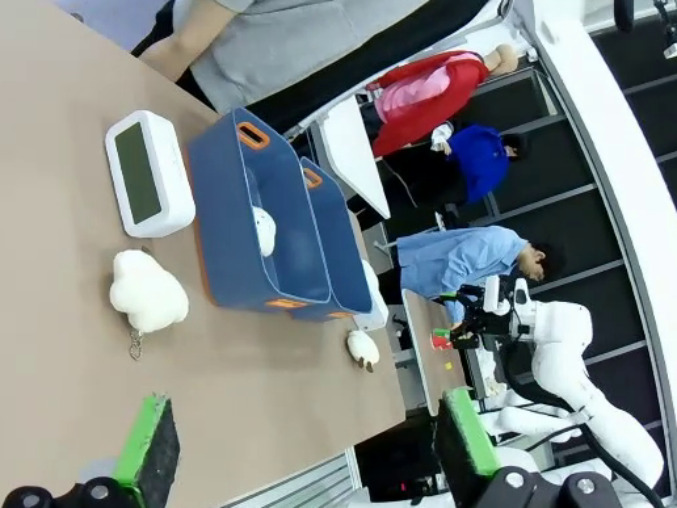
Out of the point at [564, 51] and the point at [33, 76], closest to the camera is the point at [33, 76].
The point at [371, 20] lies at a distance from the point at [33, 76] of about 19.6 inches.
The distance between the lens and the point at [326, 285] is 28.7 inches.
